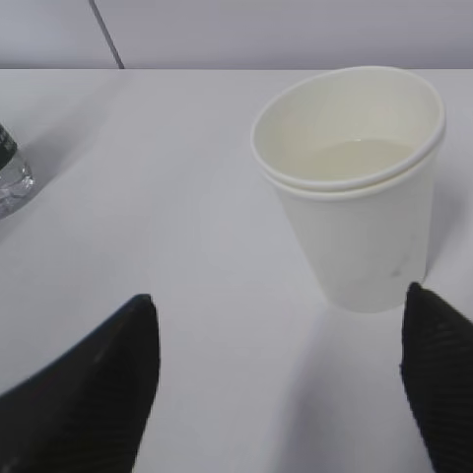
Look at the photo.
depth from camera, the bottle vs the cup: farther
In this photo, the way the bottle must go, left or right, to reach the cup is right.
